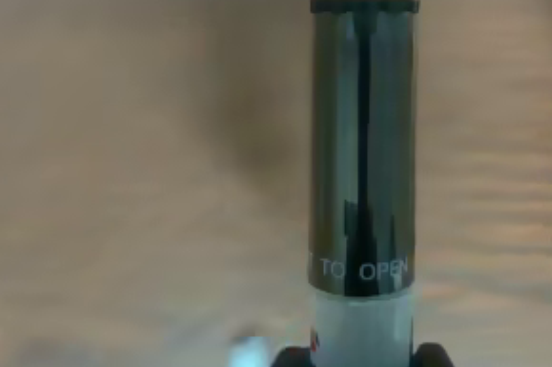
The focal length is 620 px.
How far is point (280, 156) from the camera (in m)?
0.278
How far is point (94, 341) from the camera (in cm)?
26.1
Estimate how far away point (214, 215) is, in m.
0.272
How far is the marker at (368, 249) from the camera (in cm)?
8.0
